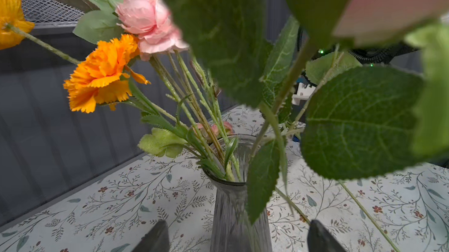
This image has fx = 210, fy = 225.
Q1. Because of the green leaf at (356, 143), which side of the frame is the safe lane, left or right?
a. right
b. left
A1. b. left

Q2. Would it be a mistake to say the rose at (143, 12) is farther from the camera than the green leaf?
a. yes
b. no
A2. b. no

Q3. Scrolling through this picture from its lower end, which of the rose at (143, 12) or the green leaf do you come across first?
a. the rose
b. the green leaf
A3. b. the green leaf

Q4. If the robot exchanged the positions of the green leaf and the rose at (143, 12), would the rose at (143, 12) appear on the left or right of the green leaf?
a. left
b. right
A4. b. right

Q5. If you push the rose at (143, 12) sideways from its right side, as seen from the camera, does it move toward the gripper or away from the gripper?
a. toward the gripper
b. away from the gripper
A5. b. away from the gripper

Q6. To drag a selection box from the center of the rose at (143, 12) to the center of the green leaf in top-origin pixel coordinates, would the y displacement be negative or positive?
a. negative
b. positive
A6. b. positive

